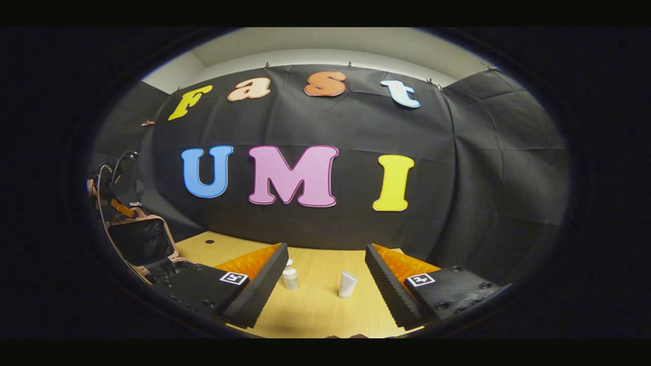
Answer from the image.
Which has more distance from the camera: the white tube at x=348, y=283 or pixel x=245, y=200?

Pixel x=245, y=200.

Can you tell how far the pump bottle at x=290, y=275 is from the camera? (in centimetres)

38.6 cm.

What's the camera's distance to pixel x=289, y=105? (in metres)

0.544 m.

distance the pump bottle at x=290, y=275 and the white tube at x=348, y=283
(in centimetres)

17.1 cm.

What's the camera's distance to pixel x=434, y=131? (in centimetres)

54.4 cm.

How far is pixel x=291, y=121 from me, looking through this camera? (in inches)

22.1 in.

